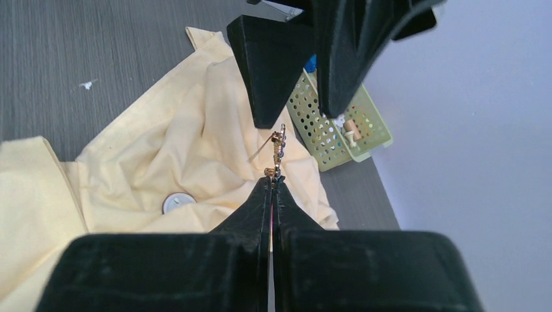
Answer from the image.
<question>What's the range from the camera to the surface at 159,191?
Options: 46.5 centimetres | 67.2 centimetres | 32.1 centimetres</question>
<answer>32.1 centimetres</answer>
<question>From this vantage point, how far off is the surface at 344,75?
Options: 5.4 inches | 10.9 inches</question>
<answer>5.4 inches</answer>
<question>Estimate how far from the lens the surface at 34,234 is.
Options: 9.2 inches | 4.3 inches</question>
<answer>9.2 inches</answer>
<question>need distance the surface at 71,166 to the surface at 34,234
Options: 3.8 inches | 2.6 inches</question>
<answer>2.6 inches</answer>
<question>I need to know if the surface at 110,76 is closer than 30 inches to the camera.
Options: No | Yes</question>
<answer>Yes</answer>
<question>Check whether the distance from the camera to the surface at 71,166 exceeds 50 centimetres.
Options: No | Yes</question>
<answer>No</answer>
